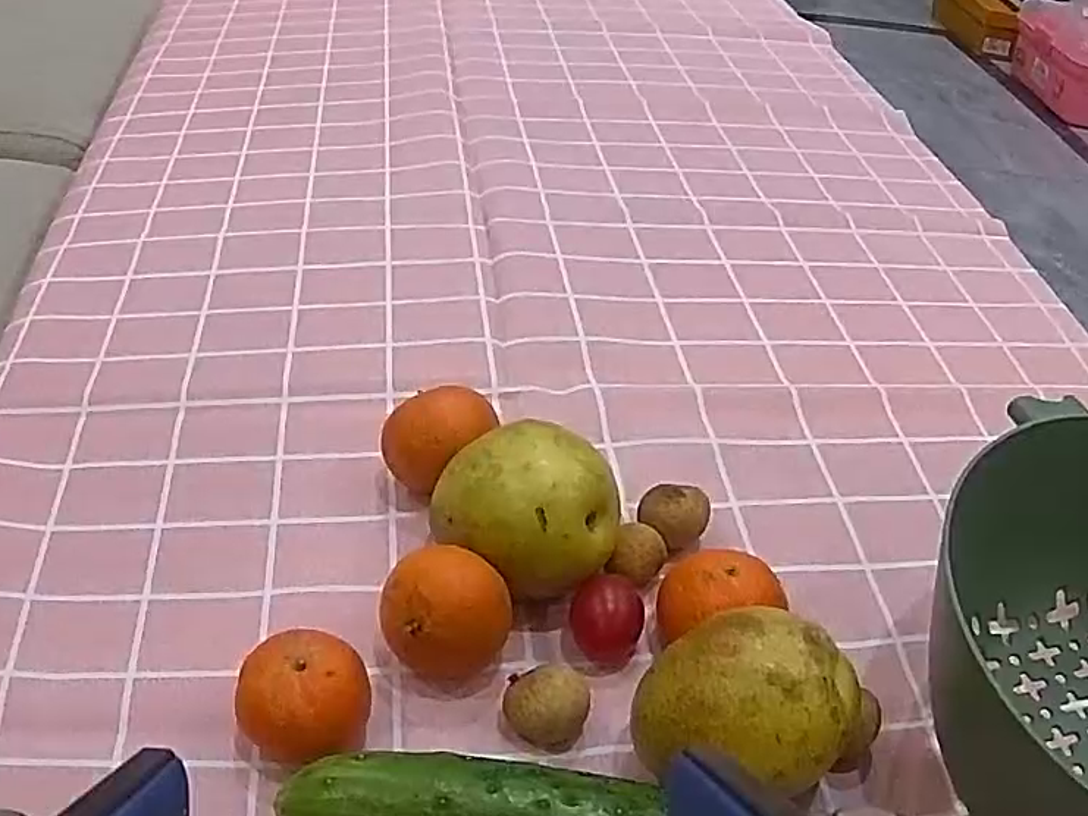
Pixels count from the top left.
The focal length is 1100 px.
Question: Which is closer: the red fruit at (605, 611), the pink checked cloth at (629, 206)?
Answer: the red fruit

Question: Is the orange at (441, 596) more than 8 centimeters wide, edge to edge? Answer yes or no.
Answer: no

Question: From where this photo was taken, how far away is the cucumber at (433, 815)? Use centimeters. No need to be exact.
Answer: 30 centimeters

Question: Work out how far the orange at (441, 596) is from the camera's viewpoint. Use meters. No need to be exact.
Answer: 0.35 meters

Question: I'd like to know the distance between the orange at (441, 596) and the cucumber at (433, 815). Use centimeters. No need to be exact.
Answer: 8 centimeters

